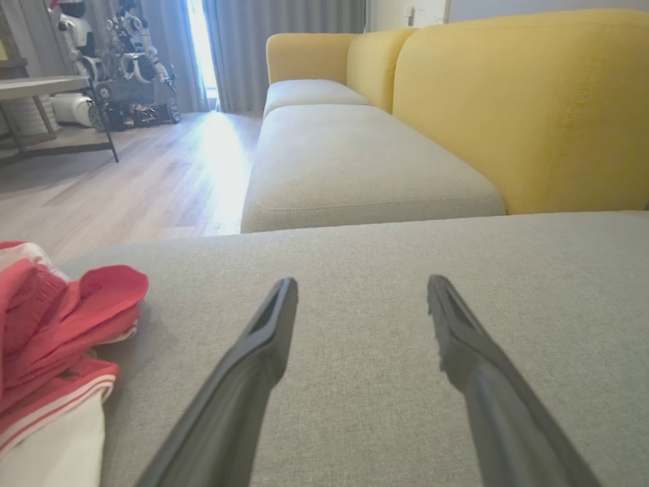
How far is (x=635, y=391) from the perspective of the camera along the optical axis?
215 mm

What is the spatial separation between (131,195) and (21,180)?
0.751 meters

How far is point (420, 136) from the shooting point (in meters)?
1.047

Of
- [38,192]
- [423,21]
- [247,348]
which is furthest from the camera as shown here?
[423,21]

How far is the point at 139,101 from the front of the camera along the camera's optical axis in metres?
2.955

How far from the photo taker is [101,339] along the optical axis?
0.259m

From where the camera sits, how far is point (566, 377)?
0.231 metres

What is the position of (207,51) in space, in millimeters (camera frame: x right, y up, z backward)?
(-1107, 1833, -3309)

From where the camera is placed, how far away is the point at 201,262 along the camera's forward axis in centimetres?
41.0

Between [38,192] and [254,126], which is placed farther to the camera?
[254,126]

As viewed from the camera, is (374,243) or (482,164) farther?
(482,164)

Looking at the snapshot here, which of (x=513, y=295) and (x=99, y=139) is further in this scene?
(x=99, y=139)

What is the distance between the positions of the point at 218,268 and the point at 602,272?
43.9 cm

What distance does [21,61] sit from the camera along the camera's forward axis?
2.394 m

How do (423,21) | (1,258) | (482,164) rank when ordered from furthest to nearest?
(423,21)
(482,164)
(1,258)

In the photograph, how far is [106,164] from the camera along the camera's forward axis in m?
2.033

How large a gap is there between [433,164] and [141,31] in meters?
3.134

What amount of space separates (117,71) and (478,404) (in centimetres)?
367.3

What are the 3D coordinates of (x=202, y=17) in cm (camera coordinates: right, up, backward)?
(-111.2, 207.0, -318.1)

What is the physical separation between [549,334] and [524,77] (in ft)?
2.043

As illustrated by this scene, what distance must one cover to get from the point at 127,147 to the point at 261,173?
204.8cm

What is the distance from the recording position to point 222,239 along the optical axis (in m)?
0.474

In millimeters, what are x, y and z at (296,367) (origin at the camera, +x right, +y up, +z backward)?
(-22, -98, -260)
